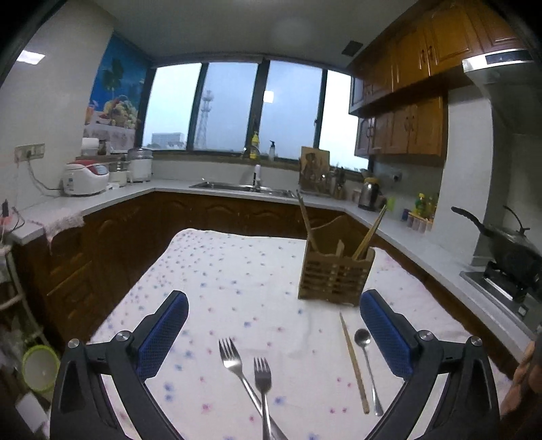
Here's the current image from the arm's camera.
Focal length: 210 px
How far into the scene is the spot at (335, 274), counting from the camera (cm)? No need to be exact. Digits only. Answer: 42
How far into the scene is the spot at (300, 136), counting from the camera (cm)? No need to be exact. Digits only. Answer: 198
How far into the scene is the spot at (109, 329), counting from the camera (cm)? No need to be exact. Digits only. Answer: 25
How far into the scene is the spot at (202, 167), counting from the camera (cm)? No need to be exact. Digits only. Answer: 187
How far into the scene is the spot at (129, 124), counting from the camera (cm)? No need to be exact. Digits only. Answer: 158
